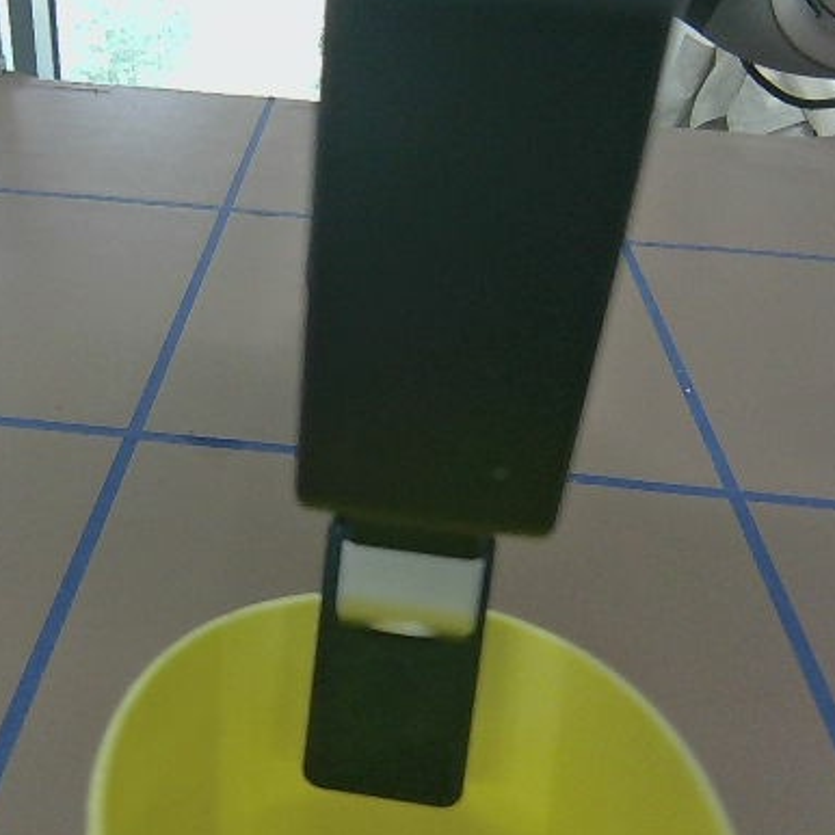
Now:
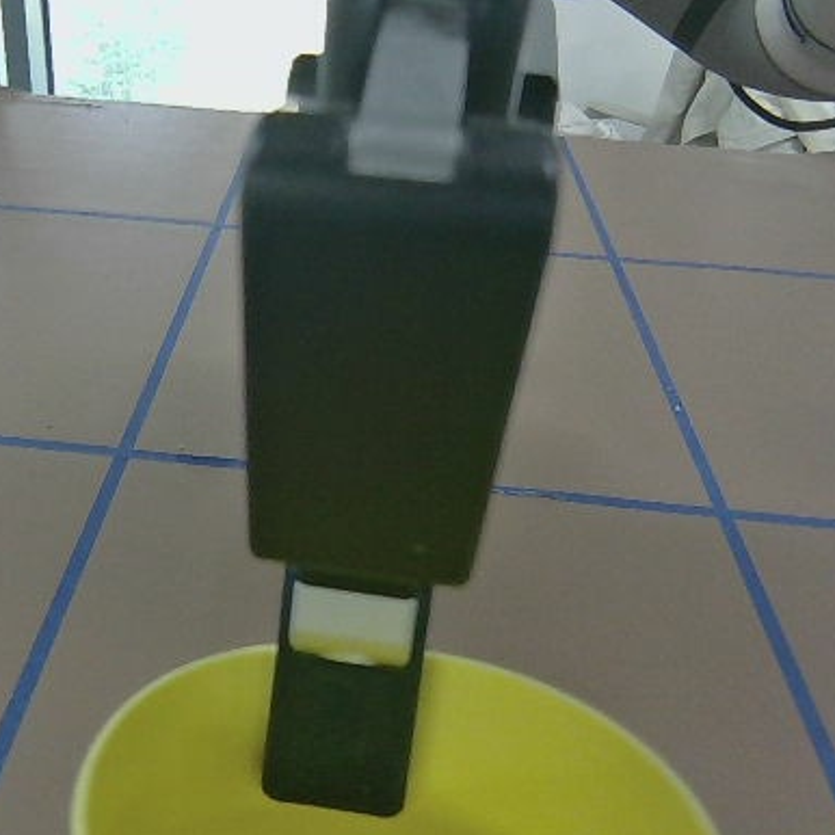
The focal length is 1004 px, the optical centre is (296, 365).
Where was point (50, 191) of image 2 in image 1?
[58, 175]
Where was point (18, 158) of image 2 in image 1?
[25, 143]
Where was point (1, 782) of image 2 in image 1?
[13, 760]
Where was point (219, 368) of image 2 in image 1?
[228, 351]
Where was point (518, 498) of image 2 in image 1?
hidden
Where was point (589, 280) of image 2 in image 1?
hidden
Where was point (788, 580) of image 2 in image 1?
[801, 562]
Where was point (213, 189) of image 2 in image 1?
[220, 173]
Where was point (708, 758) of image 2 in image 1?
[721, 738]
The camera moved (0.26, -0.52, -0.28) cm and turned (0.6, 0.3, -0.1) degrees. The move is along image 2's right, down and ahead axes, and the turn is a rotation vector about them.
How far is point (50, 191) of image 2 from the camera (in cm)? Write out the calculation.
Same point in image 1: (58, 175)
Lens distortion: small
Without the rotation = (58, 175) rotated by (-0.6, -0.3, 0.1) degrees = (53, 185)
Shift in y = 185 - 191 = -6 px, too small to triangulate
Depth by eye: about 107.0 cm
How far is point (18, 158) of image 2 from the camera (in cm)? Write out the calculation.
Same point in image 1: (25, 143)
Lens distortion: small
Without the rotation = (25, 143) rotated by (-0.6, -0.3, 0.1) degrees = (20, 153)
Shift in y = 153 - 158 = -5 px, too small to triangulate
Depth by eye: about 114.6 cm
